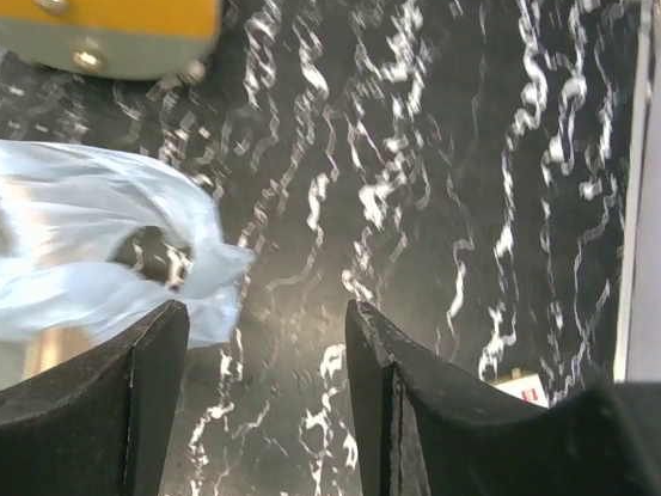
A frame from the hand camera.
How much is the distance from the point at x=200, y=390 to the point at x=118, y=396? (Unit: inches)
14.5 inches

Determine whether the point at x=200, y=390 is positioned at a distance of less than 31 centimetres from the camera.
no

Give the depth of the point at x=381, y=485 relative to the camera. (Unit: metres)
0.094 metres

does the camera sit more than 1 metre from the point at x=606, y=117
no

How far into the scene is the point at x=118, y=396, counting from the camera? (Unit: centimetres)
8.6 centimetres

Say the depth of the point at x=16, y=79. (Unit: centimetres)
48.1 centimetres

